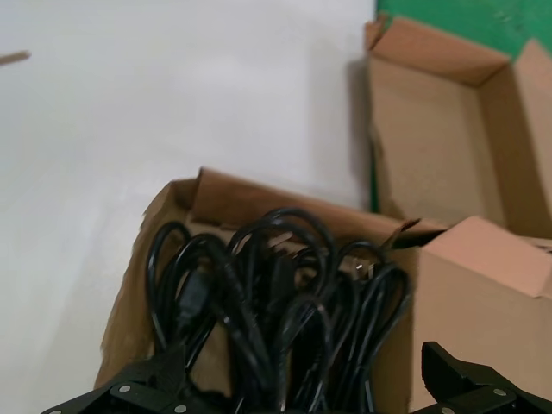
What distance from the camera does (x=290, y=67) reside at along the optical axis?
38.5cm

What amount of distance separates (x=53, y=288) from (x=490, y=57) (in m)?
0.524

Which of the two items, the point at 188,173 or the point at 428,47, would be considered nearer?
the point at 188,173

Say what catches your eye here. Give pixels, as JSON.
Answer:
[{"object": "cords", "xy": [277, 277]}]

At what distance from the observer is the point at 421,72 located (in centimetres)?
43.4

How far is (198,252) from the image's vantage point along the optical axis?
265 millimetres

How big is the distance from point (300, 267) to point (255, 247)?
0.057 metres

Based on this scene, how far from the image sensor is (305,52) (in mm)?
400

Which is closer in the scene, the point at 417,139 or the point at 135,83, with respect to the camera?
the point at 135,83

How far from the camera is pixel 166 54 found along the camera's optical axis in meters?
0.347

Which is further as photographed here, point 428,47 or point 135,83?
point 428,47

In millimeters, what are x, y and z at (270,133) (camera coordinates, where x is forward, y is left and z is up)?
(348, 8, 78)

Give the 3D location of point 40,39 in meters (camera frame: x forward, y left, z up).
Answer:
(0.315, 0.224, 0.160)

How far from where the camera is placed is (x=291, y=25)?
409 millimetres

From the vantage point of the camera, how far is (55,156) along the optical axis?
0.930 feet

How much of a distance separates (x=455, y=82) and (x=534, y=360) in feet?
1.123

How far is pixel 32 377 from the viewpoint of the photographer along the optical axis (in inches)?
9.08

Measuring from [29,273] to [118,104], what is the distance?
0.164 meters
